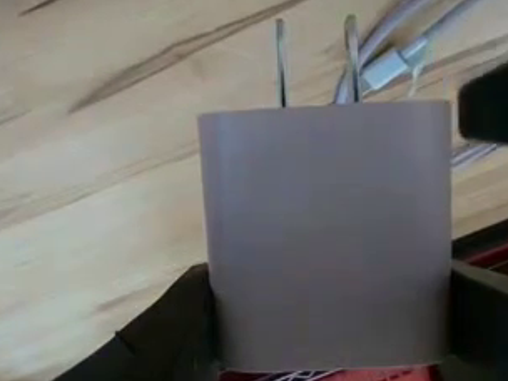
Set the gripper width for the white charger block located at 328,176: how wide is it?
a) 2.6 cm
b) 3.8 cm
b) 3.8 cm
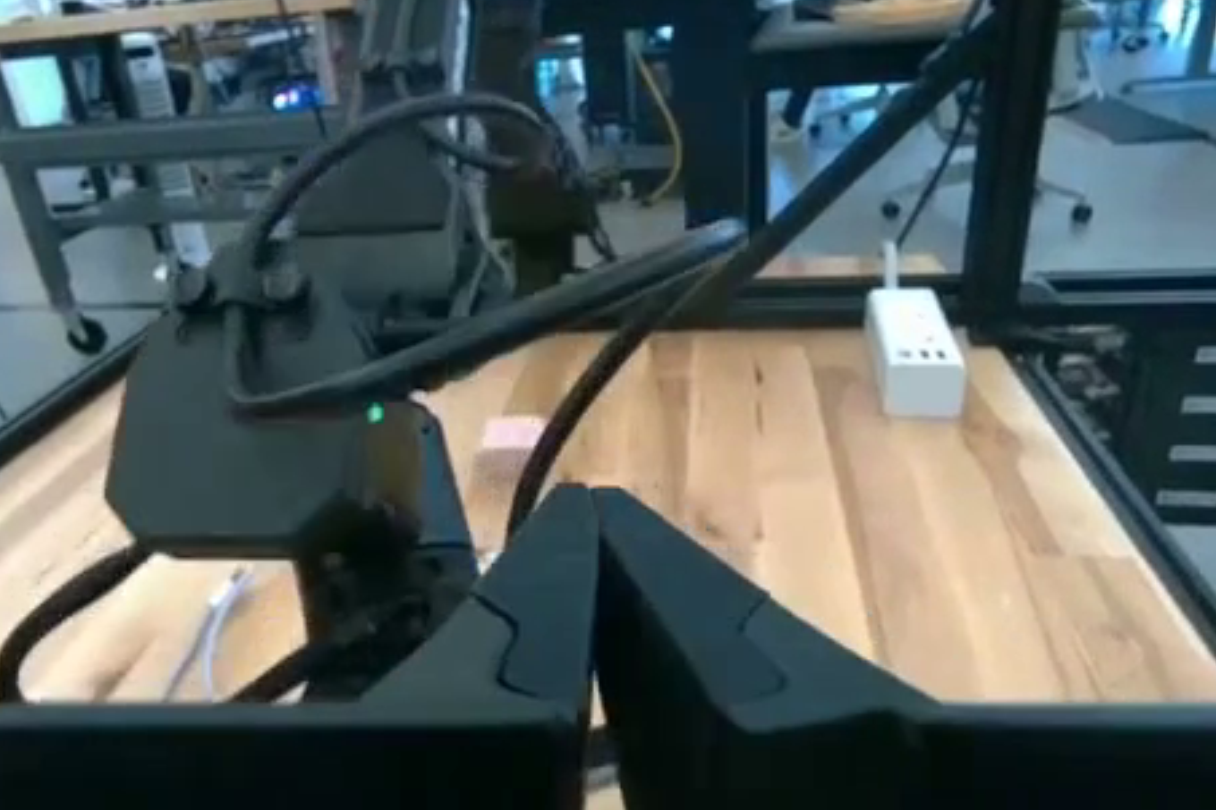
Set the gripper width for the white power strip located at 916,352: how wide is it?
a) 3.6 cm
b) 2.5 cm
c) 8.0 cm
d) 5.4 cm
d) 5.4 cm
